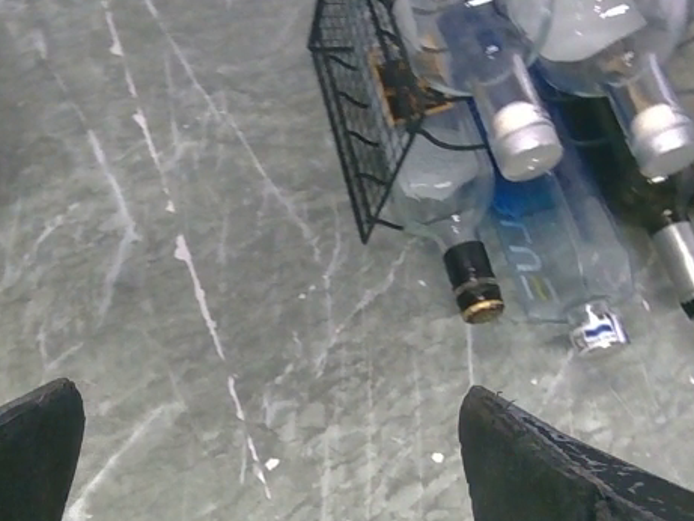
sideways move needed to align with the rack near [380, 100]? Measure in m. Round it. right: 0.06
What's the camera's distance to the rack near [380, 100]? Measure in m. Round it. Number only. 0.42
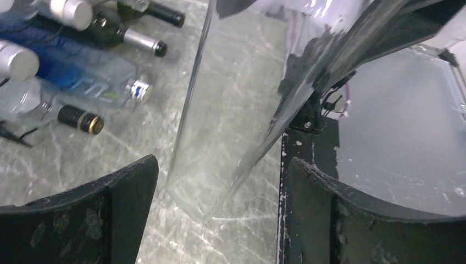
sideways move needed to align with the wine bottle near [168, 15]? Measure in m. Round it. left: 0.12
What's the camera's distance to the wine bottle near [168, 15]? Measure in m. Round it. Number only. 0.45
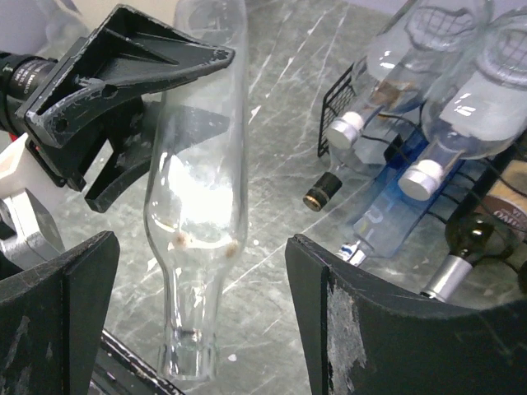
sideways move needed to align with the wine bottle near [487, 230]? Measure in m. Round it. right: 0.32
What's the camera's distance to the wine bottle near [487, 230]? Measure in m. Round it. Number only. 0.41
